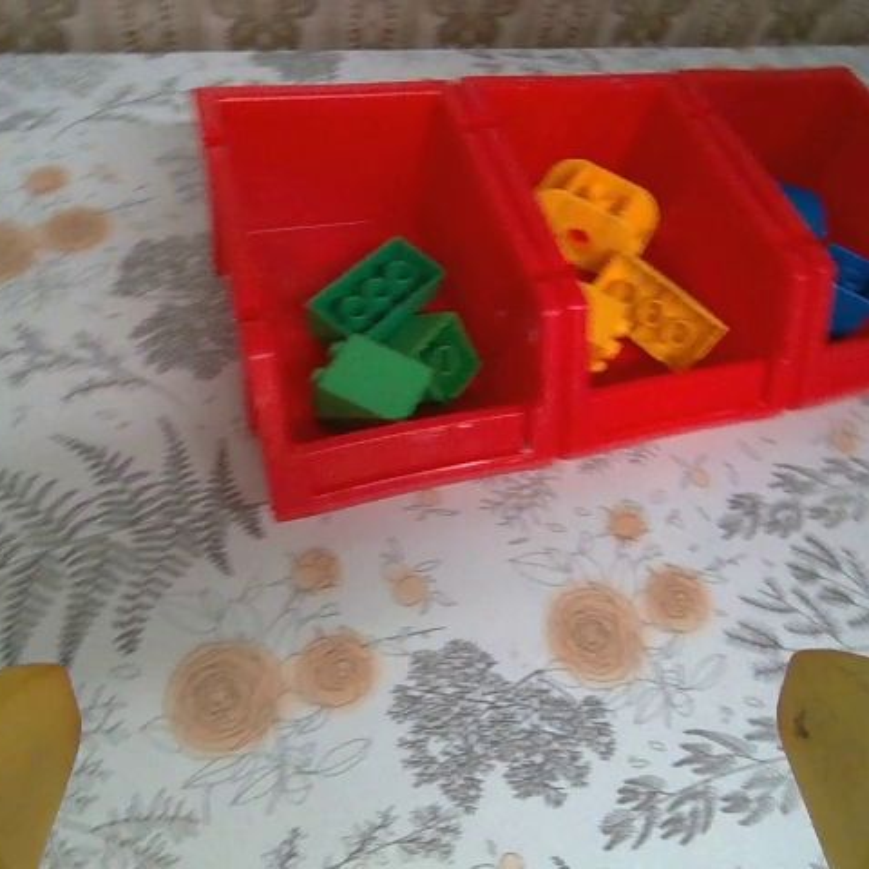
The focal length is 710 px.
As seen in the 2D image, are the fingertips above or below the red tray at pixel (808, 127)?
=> Below
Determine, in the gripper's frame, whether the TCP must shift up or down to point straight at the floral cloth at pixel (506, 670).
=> down
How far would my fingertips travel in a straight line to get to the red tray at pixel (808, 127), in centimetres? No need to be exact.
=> 44
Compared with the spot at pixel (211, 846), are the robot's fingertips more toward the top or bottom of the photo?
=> Top
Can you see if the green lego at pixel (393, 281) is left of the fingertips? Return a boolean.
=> True
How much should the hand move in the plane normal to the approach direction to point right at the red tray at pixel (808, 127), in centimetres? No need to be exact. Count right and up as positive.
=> 23, 6
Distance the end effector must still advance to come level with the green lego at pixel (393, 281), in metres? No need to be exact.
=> 0.26
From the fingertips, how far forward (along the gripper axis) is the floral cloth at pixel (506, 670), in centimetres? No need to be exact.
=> 14
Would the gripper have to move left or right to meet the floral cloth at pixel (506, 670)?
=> right
